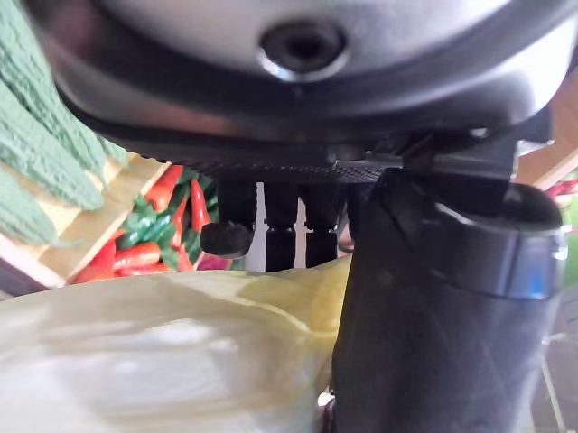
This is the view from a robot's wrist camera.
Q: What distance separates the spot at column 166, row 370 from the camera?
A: 101 millimetres.
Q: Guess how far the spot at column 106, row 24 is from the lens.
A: 39 millimetres.
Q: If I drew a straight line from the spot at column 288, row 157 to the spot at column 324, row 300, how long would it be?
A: 63 millimetres.
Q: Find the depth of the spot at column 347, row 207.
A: 113 millimetres.
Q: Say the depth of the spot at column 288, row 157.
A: 61 millimetres.
